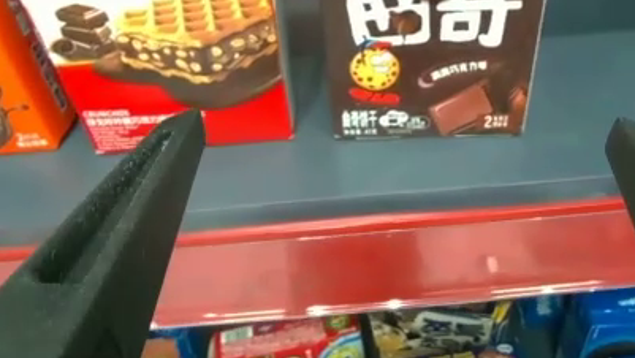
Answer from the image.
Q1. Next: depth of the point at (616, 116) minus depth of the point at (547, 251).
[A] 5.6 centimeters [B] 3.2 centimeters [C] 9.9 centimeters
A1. B

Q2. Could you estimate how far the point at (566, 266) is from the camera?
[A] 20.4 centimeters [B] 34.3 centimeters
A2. A

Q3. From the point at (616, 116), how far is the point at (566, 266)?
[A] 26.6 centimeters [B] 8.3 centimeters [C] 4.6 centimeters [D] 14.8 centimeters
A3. B

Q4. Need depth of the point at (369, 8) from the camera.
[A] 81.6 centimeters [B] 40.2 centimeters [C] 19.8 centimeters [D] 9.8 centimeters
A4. C

